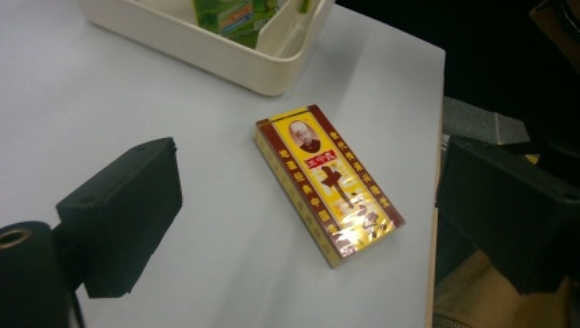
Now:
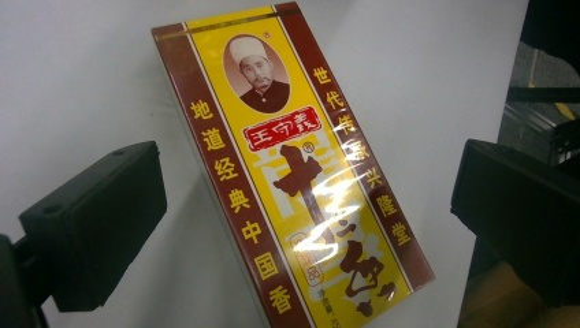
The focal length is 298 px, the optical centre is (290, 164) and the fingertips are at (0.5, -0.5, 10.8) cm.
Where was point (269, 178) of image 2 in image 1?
[318, 180]
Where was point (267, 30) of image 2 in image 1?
[306, 118]
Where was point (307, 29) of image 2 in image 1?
[323, 116]
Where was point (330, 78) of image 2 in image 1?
[338, 136]
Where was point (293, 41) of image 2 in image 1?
[318, 121]
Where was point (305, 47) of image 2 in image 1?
[324, 123]
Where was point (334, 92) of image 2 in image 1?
[341, 142]
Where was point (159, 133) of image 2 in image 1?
[257, 170]
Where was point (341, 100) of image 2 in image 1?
[345, 145]
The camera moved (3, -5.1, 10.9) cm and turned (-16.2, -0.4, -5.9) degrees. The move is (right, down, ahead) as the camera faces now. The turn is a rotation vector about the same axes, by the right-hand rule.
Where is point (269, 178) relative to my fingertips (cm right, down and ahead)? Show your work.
In image 1: (318, 180)
Lens distortion: small
Corrected for the turn = (318, 180) rotated by (16.2, 0.4, 5.9) degrees = (323, 98)
Shift in y = 98 - 178 = -80 px
Pixels from centre = 98 - 164 = -66 px
Depth = (focal length * move down - pixels from centre * move ahead) / shift = (298 * (-5.1) - (-66) * 10.9) / (-80) = (-1519.8 - (-719.4)) / (-80) = -800.4 / (-80) = 10.0 cm
Right of the camera = (x - centre x) * depth / focal length = (269 - 290) * 10.0 / 298 = -0.7 cm
Down from the camera = (y - centre y) * depth / focal length = (178 - 164) * 10.0 / 298 = 0.5 cm
From the fingertips = (right, down, depth) - fingertips = (-0.7, 0.5, 10.0) - (0.5, -0.5, 10.8) = (-1.2, 1.0, -0.8) cm
Would closing now pinch that exact spot? yes
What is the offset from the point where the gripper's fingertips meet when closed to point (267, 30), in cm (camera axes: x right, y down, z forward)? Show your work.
In image 1: (306, 118)
Lens distortion: small
Corrected for the turn = (306, 118) rotated by (16.2, 0.4, 5.9) degrees = (319, 28)
Shift in x = 319 - 267 = 52 px
Pixels from centre = 319 - 290 = 29 px
Depth = (focal length * move right - pixels from centre * move ahead) / shift = (298 * 3 - 29 * 10.9) / 52 = (894 - 316.1) / 52 = 577.9 / 52 = 11.1 cm
Right of the camera = (x - centre x) * depth / focal length = (267 - 290) * 11.1 / 298 = -0.9 cm
Down from the camera = (y - centre y) * depth / focal length = (30 - 164) * 11.1 / 298 = -5.0 cm
From the fingertips = (right, down, depth) - fingertips = (-0.9, -5.0, 11.1) - (0.5, -0.5, 10.8) = (-1.4, -4.5, 0.3) cm
Would closing now pinch that exact spot? no
